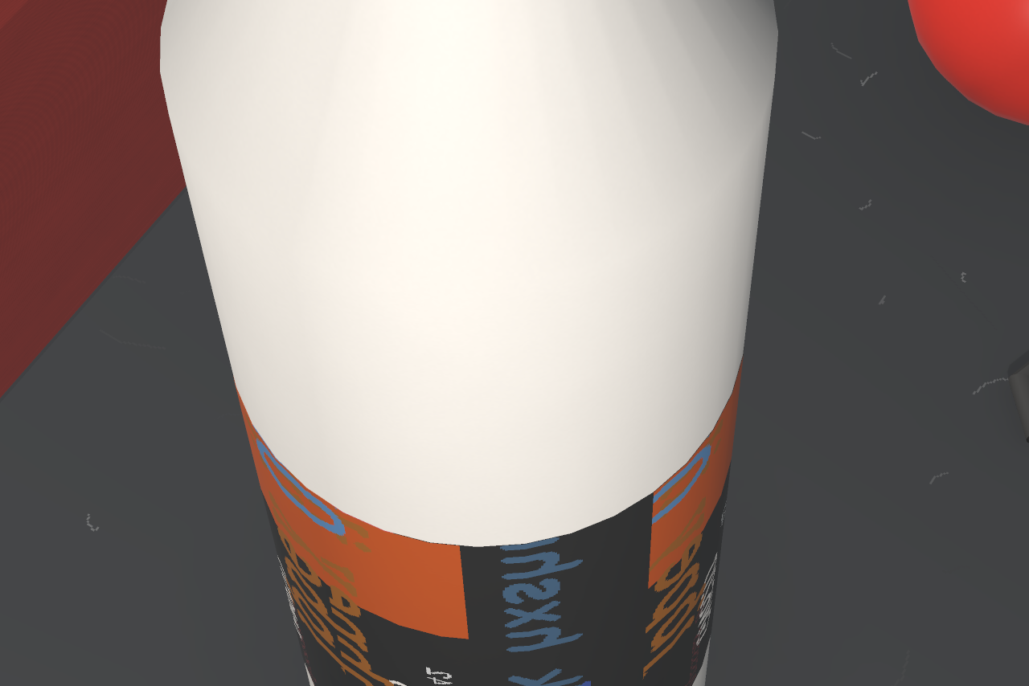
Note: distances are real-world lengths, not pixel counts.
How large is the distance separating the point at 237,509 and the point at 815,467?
0.136m

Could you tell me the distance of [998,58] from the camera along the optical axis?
57.6 centimetres

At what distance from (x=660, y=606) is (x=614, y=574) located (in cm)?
3.0

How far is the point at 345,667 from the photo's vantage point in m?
0.459

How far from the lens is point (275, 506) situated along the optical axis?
1.393 ft

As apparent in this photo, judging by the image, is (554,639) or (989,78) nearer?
(554,639)

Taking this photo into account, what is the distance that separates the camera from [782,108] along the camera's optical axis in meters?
0.622

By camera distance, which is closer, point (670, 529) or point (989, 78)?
point (670, 529)

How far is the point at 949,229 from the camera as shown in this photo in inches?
23.72

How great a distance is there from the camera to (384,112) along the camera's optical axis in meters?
0.310

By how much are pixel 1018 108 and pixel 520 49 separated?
30.9 centimetres

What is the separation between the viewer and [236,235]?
0.337 m

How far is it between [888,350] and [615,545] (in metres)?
0.201

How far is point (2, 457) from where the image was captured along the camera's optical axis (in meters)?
0.576

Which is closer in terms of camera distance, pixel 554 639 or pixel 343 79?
pixel 343 79

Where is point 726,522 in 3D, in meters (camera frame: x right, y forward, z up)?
(0.049, 0.563, -0.042)

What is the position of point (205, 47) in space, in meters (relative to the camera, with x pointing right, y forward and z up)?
(-0.042, 0.328, 0.040)

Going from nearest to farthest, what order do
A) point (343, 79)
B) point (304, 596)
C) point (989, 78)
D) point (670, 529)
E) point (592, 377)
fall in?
point (343, 79)
point (592, 377)
point (670, 529)
point (304, 596)
point (989, 78)

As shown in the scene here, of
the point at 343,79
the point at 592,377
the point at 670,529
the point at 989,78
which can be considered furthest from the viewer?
the point at 989,78

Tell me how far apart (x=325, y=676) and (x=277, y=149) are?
182 mm

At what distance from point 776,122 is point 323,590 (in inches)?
9.28

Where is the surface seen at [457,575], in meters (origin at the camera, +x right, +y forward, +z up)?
(-0.009, 0.400, -0.038)

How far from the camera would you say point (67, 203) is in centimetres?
128.8
